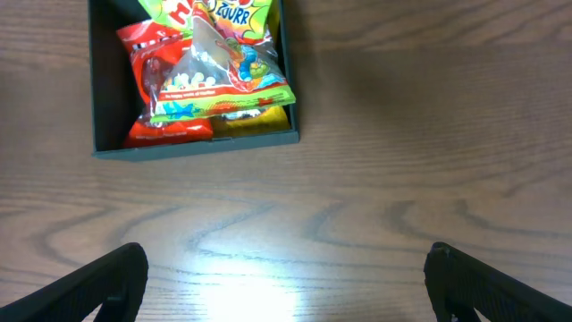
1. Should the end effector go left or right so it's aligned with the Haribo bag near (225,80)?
Left.
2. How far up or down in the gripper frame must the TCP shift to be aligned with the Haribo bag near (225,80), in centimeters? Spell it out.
Up: three centimetres.
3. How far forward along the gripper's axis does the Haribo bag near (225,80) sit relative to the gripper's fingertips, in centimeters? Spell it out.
Nineteen centimetres.
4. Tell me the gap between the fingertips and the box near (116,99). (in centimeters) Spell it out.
Thirty centimetres.
